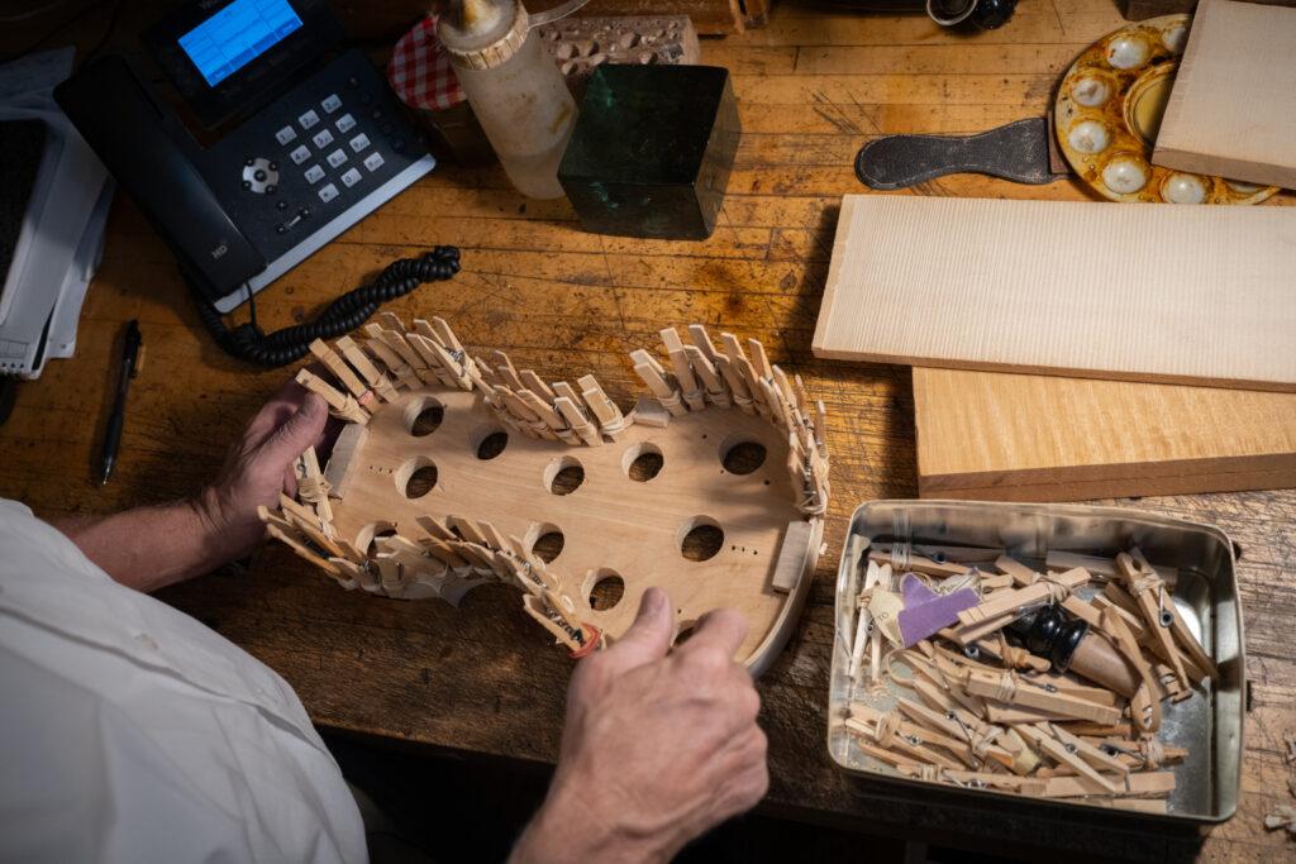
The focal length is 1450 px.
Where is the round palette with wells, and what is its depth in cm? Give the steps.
Location: (1132, 119)
Edge pixels: (1095, 42), (1173, 203)
Span in pixels = √((1173 - 1095)² + (203 - 42)²) = 179 px
True span ≈ 13.5 cm
Distance from the camera = focal length · true span / span in pixels = 1450 · 13.5 / 179 = 109.4 cm
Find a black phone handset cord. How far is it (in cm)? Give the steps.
Location: (330, 316)
Edge pixels: (222, 347), (457, 265)
Span in pixels = √((457 - 222)² + (347 - 265)²) = 249 px
True span ≈ 20.5 cm
Distance from the camera = focal length · true span / span in pixels = 1450 · 20.5 / 249 = 119.4 cm
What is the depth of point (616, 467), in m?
1.025
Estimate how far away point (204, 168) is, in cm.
121.3
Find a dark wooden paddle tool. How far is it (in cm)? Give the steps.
Location: (962, 156)
Edge pixels: (856, 163), (1047, 151)
Span in pixels = √((1047 - 856)² + (163 - 151)²) = 191 px
True span ≈ 14.8 cm
Distance from the camera = focal length · true span / span in pixels = 1450 · 14.8 / 191 = 112.4 cm
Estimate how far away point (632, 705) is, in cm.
82.9
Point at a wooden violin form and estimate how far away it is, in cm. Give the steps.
Location: (565, 485)
Edge pixels: (301, 457), (825, 507)
Span in pixels = √((825 - 301)² + (507 - 457)²) = 526 px
True span ≈ 37.0 cm
Distance from the camera = focal length · true span / span in pixels = 1450 · 37.0 / 526 = 102.0 cm
